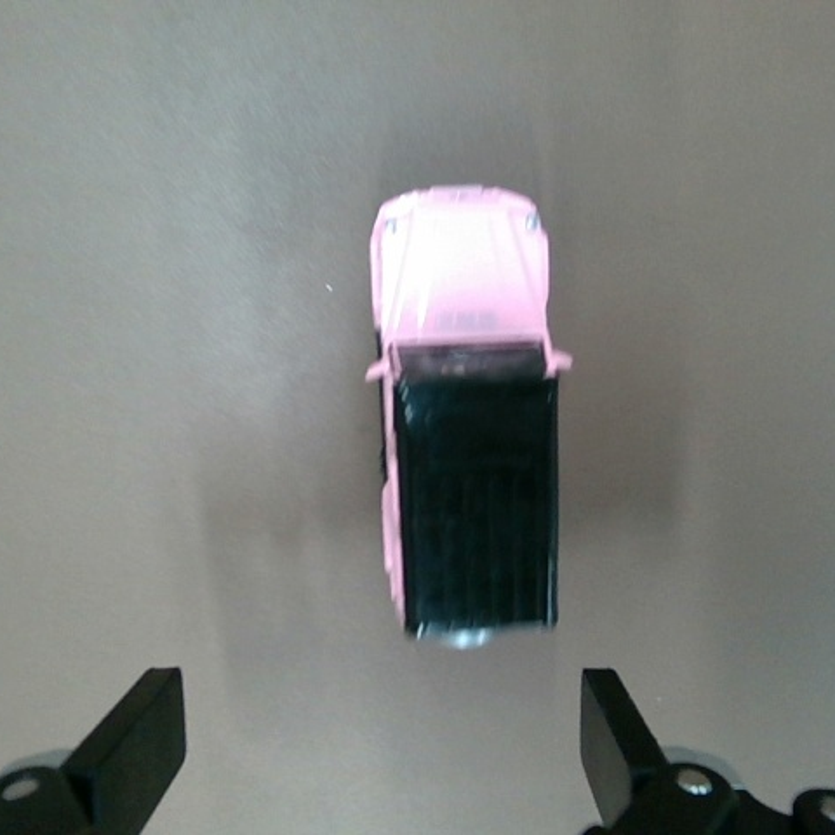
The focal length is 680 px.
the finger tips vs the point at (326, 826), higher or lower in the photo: higher
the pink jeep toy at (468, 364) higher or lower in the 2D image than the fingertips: higher
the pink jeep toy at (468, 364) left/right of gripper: right
